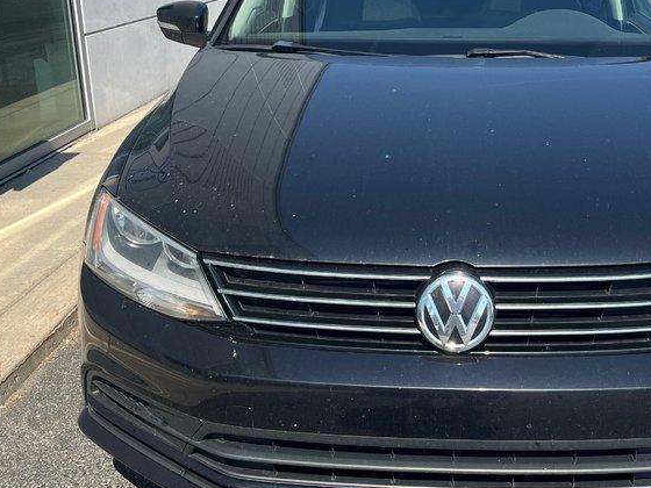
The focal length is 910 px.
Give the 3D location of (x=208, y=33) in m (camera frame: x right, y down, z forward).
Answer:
(-0.47, -0.86, 3.74)

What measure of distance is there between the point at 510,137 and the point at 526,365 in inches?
27.5

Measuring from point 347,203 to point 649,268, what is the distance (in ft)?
2.31

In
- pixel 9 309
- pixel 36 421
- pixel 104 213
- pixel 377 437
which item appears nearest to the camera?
pixel 377 437

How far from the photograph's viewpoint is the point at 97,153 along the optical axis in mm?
6624

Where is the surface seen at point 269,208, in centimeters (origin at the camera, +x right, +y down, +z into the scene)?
(-13, -8, 217)

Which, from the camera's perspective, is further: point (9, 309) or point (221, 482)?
point (9, 309)

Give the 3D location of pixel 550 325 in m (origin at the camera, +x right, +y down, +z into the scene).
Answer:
(0.49, 0.18, 1.97)

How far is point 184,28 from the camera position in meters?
3.82

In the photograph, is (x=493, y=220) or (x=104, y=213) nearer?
(x=493, y=220)

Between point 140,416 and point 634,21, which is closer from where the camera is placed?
point 140,416

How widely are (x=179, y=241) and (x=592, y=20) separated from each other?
6.35ft

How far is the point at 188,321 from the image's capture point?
214cm

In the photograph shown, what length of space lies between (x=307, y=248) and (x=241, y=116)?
73cm

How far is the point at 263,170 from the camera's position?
7.61ft

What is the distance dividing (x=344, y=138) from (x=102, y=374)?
0.85 metres

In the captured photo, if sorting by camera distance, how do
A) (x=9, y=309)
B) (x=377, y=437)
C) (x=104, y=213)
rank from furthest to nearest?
1. (x=9, y=309)
2. (x=104, y=213)
3. (x=377, y=437)

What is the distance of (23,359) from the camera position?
3.47 metres

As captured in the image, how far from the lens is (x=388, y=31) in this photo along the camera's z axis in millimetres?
3297

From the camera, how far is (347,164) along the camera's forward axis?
229 centimetres

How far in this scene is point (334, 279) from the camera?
202 cm

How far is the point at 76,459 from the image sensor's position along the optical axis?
2.99 metres

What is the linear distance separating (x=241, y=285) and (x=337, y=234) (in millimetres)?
252
